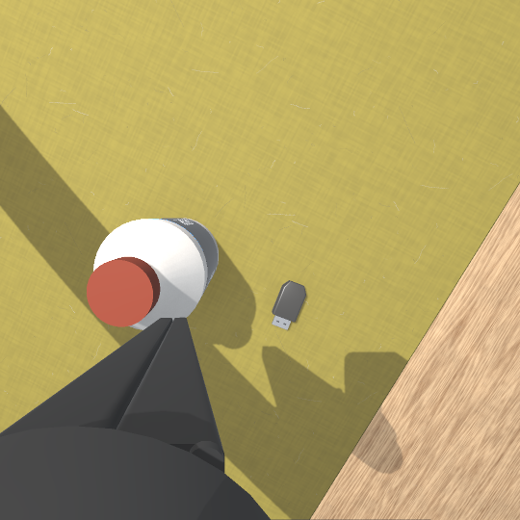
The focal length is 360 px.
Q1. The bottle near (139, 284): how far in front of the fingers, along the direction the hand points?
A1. 11 mm

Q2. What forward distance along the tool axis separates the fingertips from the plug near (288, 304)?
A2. 144 mm

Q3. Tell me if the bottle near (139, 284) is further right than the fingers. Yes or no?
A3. no

